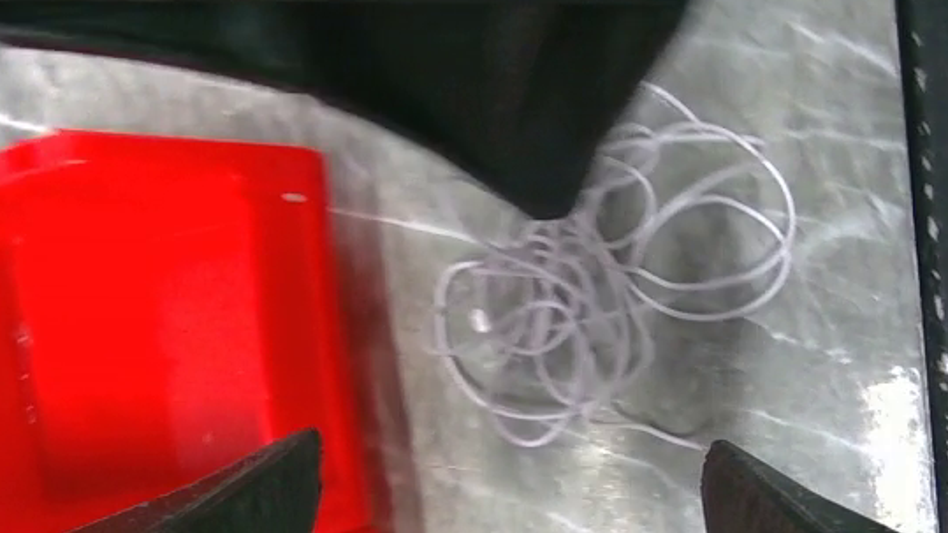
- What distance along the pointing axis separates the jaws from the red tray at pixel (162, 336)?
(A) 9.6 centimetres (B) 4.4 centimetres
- A
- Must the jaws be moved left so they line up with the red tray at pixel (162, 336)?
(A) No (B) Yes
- B
